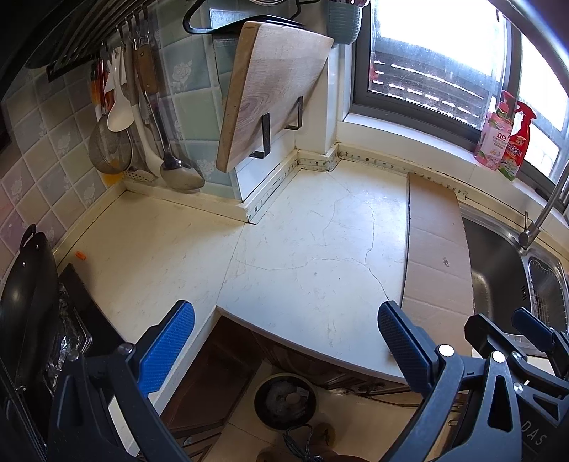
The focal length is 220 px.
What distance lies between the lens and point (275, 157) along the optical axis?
0.49m

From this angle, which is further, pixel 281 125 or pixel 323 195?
pixel 323 195

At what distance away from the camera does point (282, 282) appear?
356mm

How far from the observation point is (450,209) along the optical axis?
447 millimetres

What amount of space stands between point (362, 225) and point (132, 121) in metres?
0.51

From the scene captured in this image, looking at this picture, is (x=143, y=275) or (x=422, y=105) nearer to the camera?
(x=143, y=275)

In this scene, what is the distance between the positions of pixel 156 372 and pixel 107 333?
0.37 meters

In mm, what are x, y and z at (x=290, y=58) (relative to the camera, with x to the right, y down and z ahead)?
(11, -262, 233)

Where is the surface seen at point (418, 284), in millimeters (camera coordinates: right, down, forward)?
(235, 75, 325)

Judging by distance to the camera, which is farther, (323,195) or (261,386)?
(261,386)

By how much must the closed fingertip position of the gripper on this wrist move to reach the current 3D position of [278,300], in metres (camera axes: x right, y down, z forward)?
(-0.007, 0.059, 0.205)

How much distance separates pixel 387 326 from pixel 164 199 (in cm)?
59.5

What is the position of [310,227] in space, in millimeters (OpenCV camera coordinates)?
(55, -26, 432)

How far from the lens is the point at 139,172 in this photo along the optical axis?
0.42m

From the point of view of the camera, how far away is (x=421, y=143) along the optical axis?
1.589 feet

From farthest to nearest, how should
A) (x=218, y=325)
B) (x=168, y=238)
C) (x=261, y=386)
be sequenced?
(x=261, y=386), (x=168, y=238), (x=218, y=325)

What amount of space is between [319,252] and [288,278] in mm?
77

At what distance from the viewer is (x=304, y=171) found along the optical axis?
1.866 feet

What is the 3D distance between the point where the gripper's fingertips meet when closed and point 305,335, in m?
0.20

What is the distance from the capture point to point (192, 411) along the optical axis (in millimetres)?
392

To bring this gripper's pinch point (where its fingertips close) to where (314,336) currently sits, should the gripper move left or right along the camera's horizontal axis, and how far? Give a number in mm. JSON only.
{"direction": "right", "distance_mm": 46}

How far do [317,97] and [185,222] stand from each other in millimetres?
429

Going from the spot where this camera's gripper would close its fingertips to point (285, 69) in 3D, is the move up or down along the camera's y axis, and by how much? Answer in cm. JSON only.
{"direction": "up", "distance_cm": 28.5}

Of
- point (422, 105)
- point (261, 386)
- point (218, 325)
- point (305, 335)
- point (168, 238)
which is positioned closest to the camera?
point (305, 335)

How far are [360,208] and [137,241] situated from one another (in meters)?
0.52

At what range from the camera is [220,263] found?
38.6cm

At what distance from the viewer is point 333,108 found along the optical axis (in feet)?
1.61
